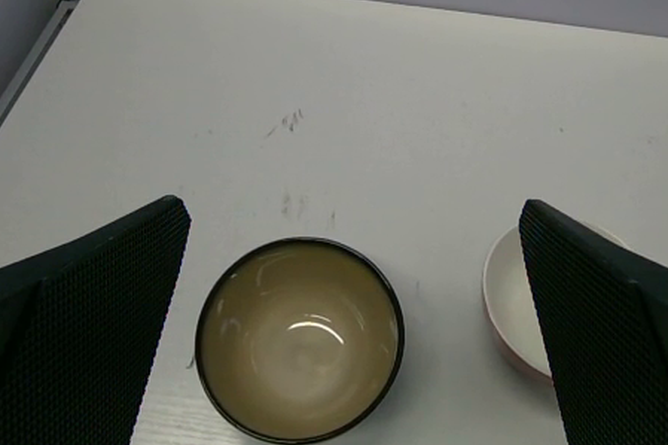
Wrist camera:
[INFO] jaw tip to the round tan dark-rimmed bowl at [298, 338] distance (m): 0.28
